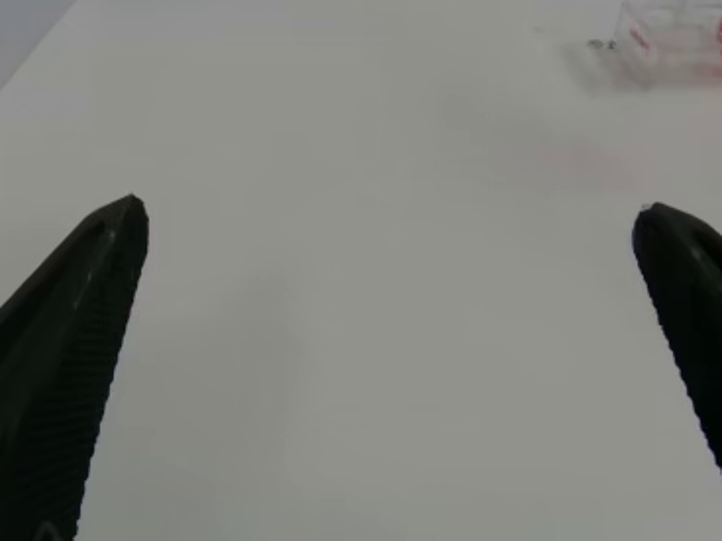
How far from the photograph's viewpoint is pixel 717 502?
0.25 meters

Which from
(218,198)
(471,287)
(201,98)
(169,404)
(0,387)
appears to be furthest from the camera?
(201,98)

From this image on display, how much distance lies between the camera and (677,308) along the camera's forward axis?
0.338 feet

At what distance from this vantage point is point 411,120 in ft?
1.40

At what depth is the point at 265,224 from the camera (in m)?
0.35

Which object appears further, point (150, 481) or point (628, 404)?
point (628, 404)

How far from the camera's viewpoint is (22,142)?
0.41 meters

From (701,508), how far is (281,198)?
0.25m

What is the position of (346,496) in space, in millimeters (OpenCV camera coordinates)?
(-6, 87, 248)

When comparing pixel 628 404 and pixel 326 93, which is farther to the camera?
pixel 326 93

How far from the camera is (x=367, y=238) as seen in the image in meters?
0.35

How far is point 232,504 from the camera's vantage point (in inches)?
9.63

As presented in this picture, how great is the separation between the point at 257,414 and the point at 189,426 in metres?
0.03

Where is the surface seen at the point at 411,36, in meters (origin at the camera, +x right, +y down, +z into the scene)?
(0.040, -0.190, 0.508)

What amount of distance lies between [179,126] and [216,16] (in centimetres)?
17.1

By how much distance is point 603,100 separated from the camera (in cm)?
43.9

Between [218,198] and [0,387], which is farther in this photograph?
[218,198]

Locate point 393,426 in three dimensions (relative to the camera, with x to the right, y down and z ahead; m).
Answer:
(0.013, 0.065, 0.269)

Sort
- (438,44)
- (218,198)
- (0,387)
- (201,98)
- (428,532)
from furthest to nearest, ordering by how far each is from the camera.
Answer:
1. (438,44)
2. (201,98)
3. (218,198)
4. (428,532)
5. (0,387)

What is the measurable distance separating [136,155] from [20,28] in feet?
0.64

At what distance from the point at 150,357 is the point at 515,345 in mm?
169

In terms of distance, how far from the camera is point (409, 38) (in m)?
0.51

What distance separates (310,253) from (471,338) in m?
0.10
